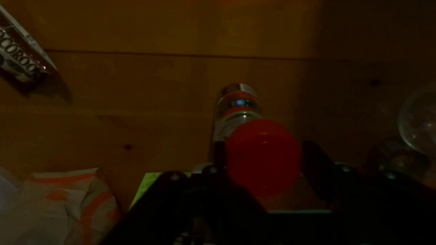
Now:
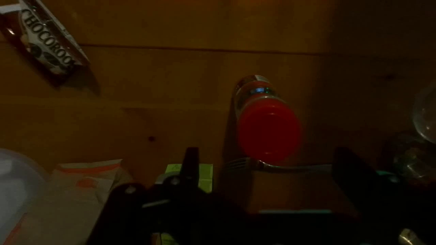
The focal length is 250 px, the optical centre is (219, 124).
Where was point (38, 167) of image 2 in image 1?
[11, 178]
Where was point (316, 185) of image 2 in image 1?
[301, 193]
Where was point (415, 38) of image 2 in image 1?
[401, 42]
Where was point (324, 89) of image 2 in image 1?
[308, 96]
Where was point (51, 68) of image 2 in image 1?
[17, 76]
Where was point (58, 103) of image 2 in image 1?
[28, 111]
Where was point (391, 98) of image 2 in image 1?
[377, 104]
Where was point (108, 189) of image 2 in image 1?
[81, 202]
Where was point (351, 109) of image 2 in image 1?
[335, 116]
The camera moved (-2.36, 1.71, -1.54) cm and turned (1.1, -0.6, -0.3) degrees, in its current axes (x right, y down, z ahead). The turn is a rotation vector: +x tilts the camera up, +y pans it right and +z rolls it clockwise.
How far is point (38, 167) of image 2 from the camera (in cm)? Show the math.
Same point in image 1: (11, 178)
Lens distortion: small
With the camera's turn undone = (11, 178) rotated by (-1.1, 0.6, 0.3) degrees = (14, 181)
Shift in x = 14 - 38 = -24 px
Pixels from centre = 14 - 219 = -205 px
Depth = (focal length * move right - pixels from centre * move ahead) / shift = (250 * (-2.36) - (-205) * (-1.54)) / (-24) = (-590 - 315.7) / (-24) = -905.7 / (-24) = 37.7 cm
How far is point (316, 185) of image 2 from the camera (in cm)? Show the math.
Same point in image 1: (301, 193)
Lens distortion: small
With the camera's turn undone = (301, 193) rotated by (-1.1, 0.6, 0.3) degrees = (304, 199)
Shift in y = 199 - 185 = 14 px
Pixels from centre = 199 - 124 = 75 px
Depth = (focal length * move down - pixels from centre * move ahead) / shift = (250 * 1.71 - 75 * (-1.54)) / 14 = (427.5 - (-115.5)) / 14 = 543 / 14 = 38.8 cm
